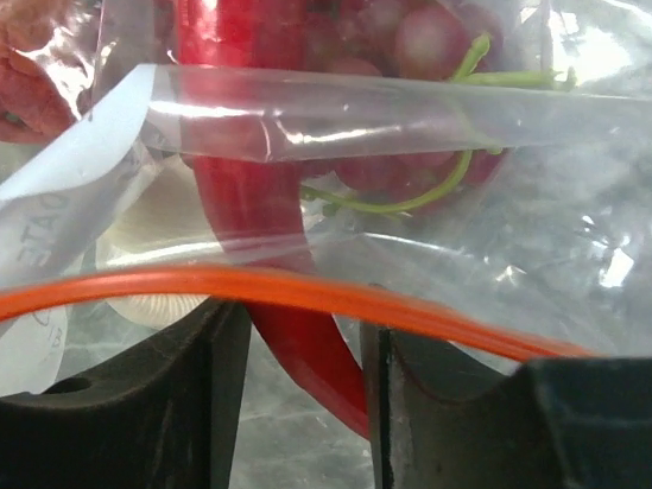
the spot at column 614, row 18 camera distance: 138 mm
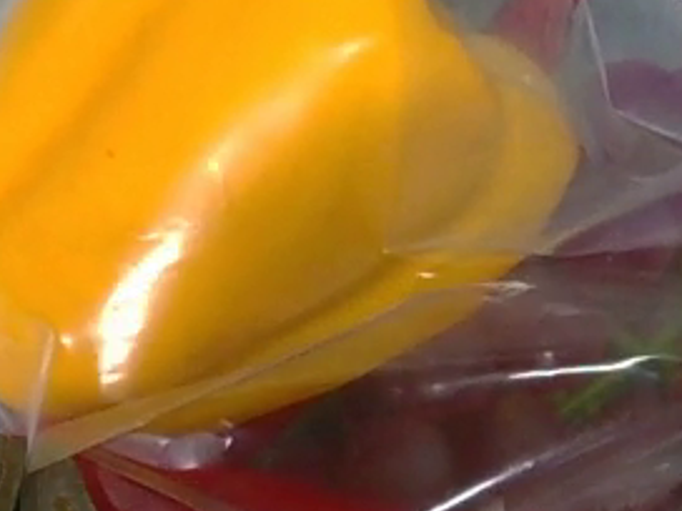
the spot at column 18, row 93 camera distance: 122 mm
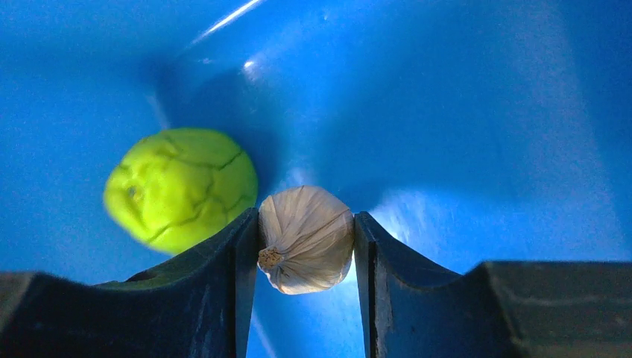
the spot at column 390, row 80 camera distance: 154 mm
